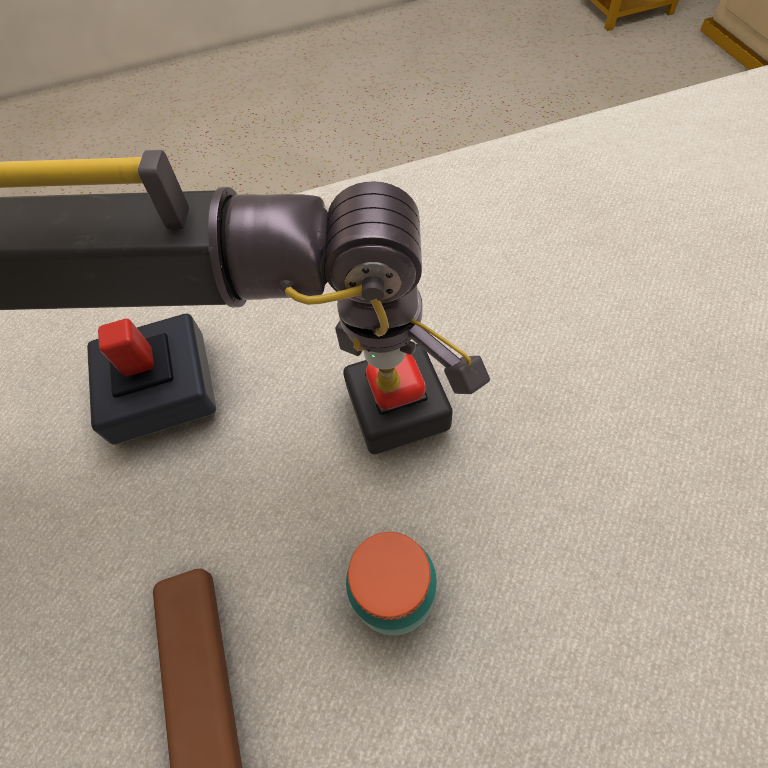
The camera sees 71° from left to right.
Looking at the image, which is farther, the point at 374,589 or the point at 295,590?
the point at 295,590

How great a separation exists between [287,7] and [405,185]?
2.291 metres

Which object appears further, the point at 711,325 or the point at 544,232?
the point at 544,232

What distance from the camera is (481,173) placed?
2.779 ft

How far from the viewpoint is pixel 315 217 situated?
366 mm

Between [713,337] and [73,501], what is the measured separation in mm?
791

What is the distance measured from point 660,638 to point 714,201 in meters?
0.619

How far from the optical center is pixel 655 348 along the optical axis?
66.7 centimetres

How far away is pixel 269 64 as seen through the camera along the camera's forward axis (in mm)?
2486

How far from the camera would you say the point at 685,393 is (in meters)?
0.634

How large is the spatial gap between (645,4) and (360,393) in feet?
9.078

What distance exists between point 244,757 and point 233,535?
0.662ft

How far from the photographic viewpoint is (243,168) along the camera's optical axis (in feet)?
6.975

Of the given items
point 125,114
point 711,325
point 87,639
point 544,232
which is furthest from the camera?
point 125,114

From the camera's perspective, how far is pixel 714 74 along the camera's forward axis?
2239mm

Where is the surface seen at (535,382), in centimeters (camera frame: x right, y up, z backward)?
(18.4, 0.2, -65.4)

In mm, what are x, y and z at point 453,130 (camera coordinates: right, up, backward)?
(280, 1020, -2162)

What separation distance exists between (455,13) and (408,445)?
274.4cm

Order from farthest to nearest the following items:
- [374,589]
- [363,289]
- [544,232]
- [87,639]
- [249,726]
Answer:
[544,232] > [87,639] > [249,726] > [374,589] > [363,289]

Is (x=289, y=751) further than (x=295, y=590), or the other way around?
(x=295, y=590)

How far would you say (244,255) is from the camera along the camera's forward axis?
13.86 inches

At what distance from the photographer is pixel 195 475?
621 millimetres

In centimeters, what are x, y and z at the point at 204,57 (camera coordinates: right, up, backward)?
(-85.2, 155.0, -255.1)
